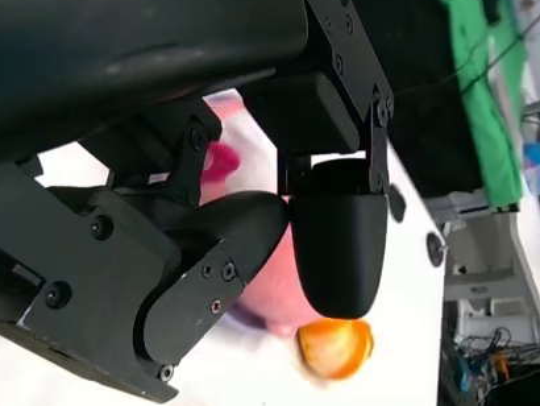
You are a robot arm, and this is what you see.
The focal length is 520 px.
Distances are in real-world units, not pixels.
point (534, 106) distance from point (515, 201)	56 cm.
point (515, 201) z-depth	103 cm.
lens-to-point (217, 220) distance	12 cm.
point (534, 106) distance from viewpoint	144 cm.
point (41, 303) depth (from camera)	8 cm.
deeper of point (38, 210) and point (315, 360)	Point (315, 360).
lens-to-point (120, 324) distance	9 cm.
